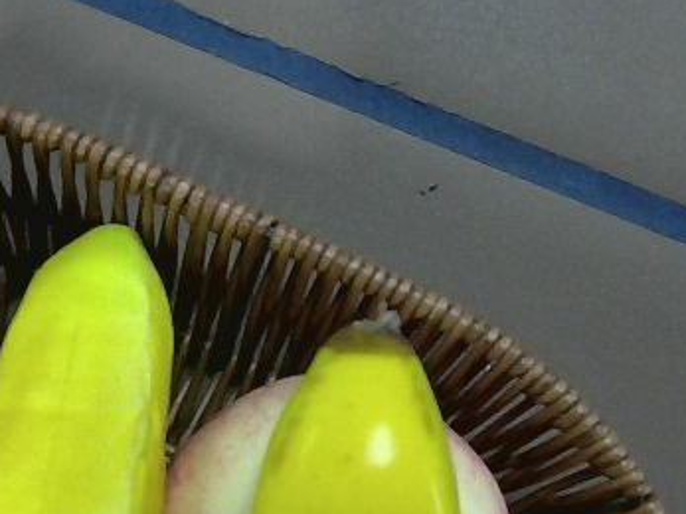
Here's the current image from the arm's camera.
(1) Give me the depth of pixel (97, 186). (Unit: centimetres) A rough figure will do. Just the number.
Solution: 21
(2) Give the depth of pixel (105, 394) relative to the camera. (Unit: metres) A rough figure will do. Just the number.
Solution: 0.18
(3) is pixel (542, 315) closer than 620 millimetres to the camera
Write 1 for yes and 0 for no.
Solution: 1
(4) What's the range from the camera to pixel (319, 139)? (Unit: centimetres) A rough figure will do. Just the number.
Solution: 26
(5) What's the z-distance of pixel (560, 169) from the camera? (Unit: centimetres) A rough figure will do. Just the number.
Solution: 25
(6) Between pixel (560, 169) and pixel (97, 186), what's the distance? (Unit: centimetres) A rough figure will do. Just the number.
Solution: 12
